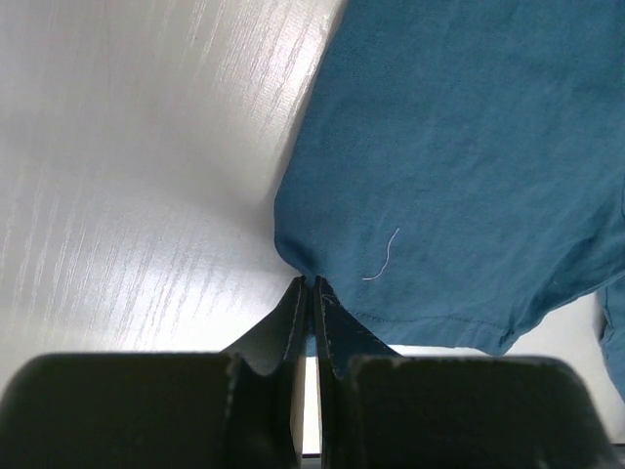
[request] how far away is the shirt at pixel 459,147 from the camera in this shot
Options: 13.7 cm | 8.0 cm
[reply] 13.7 cm
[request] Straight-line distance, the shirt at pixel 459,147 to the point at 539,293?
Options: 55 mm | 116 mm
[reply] 116 mm
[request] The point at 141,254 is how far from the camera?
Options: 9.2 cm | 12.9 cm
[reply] 12.9 cm
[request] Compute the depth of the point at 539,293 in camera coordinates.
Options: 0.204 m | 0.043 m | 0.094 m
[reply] 0.204 m
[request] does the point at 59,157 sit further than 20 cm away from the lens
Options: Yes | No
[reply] No
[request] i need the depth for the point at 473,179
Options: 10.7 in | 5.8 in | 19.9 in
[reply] 5.8 in
